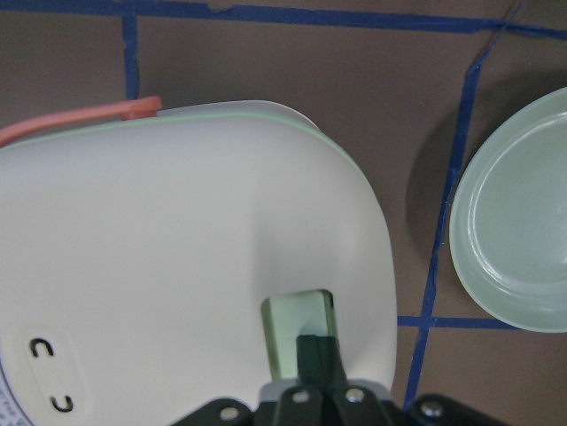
Given pixel (509, 109) and pixel (115, 370), return the one closer to the camera.

Pretty sure it's pixel (115, 370).

Next: pixel (13, 67) or pixel (454, 323), which is closer to the camera?

Pixel (13, 67), it seems.

How far is pixel (166, 79) away from pixel (115, 370) (centimetres)?

Somewhere around 21cm.

Estimate depth: pixel (552, 159). Measure in centimetres.

Maybe 31cm.

How far does the camera sit from pixel (487, 344) (centimetres)?

37cm from the camera.

what is distance of pixel (166, 79) to the camera
Measure in centimetres.

Estimated at 30cm.

what's the real distance pixel (487, 344) to pixel (13, 67)
Measure in centimetres.

They're about 45cm apart.

